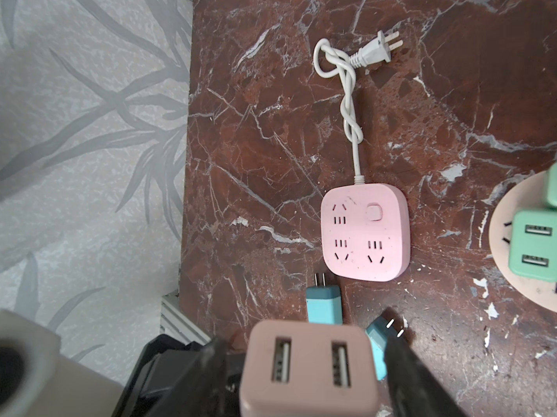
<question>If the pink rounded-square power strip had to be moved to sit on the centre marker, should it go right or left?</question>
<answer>left</answer>
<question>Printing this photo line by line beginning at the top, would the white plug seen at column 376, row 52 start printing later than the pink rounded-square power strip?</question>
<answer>no</answer>
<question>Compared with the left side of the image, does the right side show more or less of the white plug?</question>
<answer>more</answer>
